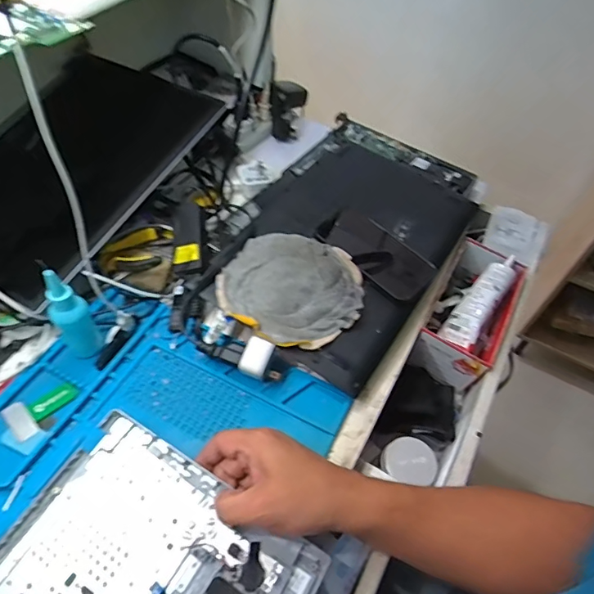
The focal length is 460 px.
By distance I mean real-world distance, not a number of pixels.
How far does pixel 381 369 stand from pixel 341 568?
0.20 metres

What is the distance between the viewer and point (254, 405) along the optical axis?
0.48 m

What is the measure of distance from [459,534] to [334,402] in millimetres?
172

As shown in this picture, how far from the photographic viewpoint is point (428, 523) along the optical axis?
1.216 ft

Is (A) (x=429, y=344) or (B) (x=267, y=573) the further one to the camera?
(A) (x=429, y=344)

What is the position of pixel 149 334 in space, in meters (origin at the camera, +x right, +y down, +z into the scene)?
(-0.169, 0.043, 0.530)

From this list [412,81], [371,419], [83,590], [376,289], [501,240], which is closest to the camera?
[83,590]

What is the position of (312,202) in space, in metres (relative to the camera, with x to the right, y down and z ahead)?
(0.021, -0.127, 0.622)

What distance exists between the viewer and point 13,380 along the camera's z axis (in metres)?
0.49

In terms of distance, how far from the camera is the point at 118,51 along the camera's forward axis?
3.133ft

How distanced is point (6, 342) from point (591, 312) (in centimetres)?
129.5

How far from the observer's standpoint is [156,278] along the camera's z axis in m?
0.56

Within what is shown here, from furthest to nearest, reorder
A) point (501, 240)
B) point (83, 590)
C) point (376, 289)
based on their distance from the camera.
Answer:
point (501, 240)
point (376, 289)
point (83, 590)

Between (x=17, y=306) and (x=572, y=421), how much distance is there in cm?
133.7

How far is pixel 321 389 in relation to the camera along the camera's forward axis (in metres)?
0.50

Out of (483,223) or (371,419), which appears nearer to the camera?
(371,419)

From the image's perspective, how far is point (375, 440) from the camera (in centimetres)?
55.6

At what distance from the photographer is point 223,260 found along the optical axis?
0.55m

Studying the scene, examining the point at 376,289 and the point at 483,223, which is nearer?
the point at 376,289

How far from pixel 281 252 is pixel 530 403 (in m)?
1.04

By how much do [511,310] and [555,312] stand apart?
0.76 meters

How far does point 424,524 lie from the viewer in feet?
1.22

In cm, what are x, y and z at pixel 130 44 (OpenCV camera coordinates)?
(-33.8, -51.3, 94.0)
